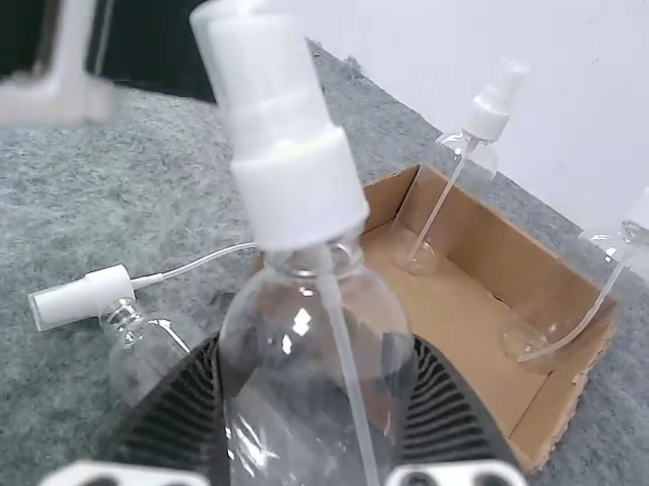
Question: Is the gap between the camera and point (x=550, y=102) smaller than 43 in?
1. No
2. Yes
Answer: 2. Yes

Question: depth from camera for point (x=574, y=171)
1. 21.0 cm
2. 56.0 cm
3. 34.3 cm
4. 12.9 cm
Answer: 2. 56.0 cm

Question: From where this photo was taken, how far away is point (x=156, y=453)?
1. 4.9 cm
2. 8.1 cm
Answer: 2. 8.1 cm

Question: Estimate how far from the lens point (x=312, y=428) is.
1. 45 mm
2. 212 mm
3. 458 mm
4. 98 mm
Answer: 4. 98 mm

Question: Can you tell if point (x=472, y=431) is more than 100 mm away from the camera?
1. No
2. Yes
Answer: 1. No

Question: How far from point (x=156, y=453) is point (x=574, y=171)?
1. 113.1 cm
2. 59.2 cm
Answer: 2. 59.2 cm

